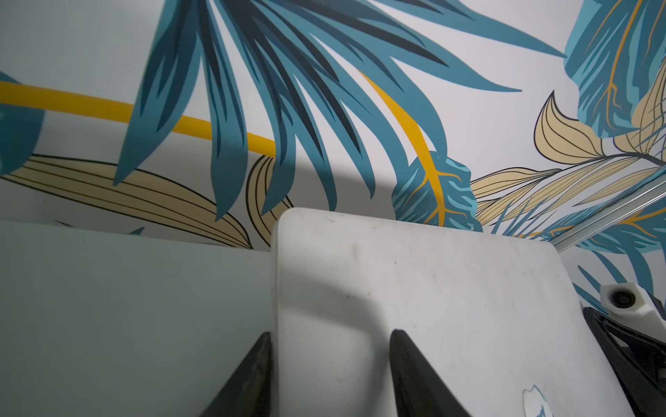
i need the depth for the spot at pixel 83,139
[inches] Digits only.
6.3
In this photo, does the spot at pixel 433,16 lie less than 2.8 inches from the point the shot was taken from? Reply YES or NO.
NO
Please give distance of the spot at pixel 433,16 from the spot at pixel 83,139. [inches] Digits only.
10.3
